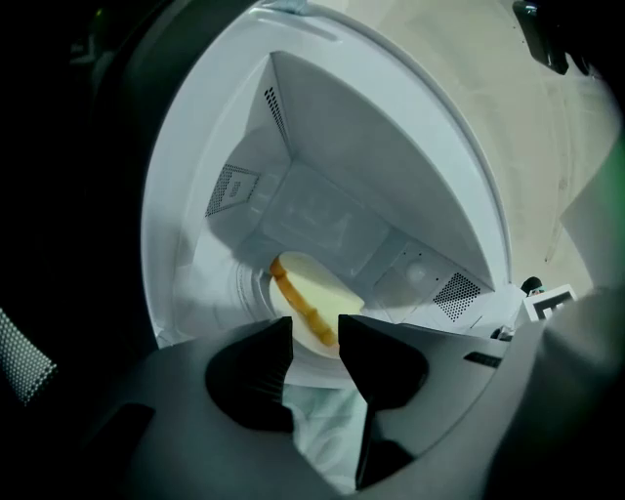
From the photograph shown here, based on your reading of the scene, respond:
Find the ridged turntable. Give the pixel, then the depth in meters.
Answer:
[229, 283], 0.153 meters

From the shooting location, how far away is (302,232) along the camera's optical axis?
1.099 feet

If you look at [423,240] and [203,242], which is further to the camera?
[423,240]

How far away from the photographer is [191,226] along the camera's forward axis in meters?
0.066

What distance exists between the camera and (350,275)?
0.390 m

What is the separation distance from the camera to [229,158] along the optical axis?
110 millimetres

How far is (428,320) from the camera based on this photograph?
0.180 meters

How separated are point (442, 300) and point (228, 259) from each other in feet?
1.029

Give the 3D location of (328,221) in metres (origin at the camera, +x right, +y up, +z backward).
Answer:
(0.033, 0.059, -0.332)

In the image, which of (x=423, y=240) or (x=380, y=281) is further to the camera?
(x=380, y=281)

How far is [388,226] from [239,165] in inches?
13.09

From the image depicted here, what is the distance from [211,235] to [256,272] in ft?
0.258

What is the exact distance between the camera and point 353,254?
14.55 inches

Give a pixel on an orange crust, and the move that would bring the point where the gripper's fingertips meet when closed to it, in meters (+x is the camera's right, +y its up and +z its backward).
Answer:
(301, 302), offset (-0.022, -0.008, -0.049)

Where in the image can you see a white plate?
[309, 335]

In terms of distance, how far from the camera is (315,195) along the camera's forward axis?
306 mm

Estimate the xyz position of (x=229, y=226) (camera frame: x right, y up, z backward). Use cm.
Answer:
(-11.7, 2.9, -18.7)

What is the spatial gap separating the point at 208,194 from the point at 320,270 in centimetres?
18.0

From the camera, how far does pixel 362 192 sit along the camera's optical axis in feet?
0.868

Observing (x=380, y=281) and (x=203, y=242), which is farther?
(x=380, y=281)
